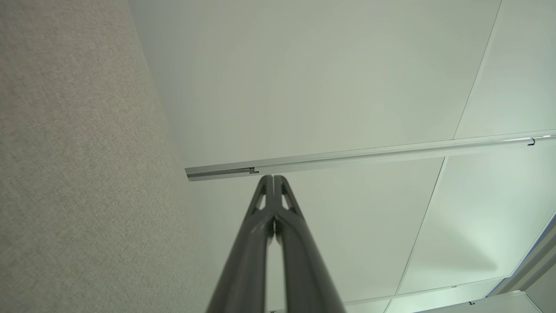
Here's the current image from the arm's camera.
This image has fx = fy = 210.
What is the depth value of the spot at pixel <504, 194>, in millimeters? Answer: Maybe 743 mm.
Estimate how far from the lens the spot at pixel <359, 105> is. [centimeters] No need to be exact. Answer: Close to 56 cm.
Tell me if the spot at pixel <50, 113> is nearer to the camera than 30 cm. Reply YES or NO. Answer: YES
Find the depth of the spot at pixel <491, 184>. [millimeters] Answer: The depth is 722 mm.
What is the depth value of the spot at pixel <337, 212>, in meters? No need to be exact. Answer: The spot at pixel <337, 212> sits about 0.75 m away.
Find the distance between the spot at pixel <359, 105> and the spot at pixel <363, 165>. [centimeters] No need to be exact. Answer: roughly 20 cm
